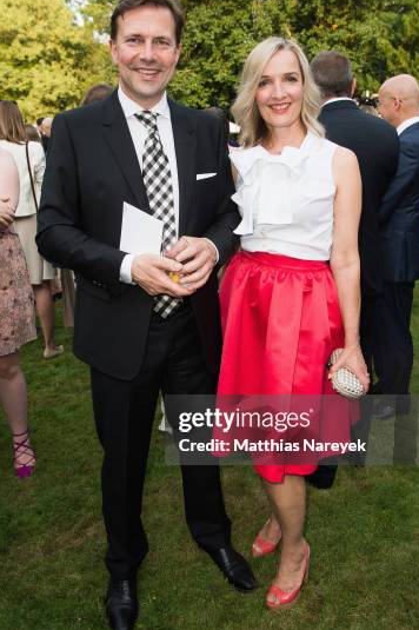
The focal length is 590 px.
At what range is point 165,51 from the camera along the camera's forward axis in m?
2.16

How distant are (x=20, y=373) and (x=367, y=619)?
2343 millimetres

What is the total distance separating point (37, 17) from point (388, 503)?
37.6m

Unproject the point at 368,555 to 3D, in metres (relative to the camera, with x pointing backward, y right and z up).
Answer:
(-2.94, 0.80, -1.20)

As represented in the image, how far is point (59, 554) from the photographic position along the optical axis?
303 centimetres

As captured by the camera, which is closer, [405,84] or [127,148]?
[127,148]

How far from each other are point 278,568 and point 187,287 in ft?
5.14

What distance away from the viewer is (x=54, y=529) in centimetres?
322

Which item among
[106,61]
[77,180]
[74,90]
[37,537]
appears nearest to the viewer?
[77,180]

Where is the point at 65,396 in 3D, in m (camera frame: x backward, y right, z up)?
(-4.83, -1.17, -0.66)

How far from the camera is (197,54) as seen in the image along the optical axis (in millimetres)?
24152

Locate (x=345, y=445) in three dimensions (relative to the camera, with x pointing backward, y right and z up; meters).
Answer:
(-2.61, 0.60, -0.58)

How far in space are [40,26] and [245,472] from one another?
117 ft

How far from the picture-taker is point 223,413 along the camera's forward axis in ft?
8.43

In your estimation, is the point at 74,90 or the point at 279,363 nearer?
the point at 279,363

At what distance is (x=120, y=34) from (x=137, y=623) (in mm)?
2413

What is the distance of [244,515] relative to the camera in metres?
3.29

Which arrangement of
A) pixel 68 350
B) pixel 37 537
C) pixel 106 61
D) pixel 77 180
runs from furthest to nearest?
pixel 106 61, pixel 68 350, pixel 37 537, pixel 77 180

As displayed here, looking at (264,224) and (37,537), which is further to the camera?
(37,537)

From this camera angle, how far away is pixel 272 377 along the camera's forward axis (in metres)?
2.37

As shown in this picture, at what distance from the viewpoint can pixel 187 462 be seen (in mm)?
2747

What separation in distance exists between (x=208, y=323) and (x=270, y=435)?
0.53m

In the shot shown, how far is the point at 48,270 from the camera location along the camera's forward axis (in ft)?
17.7
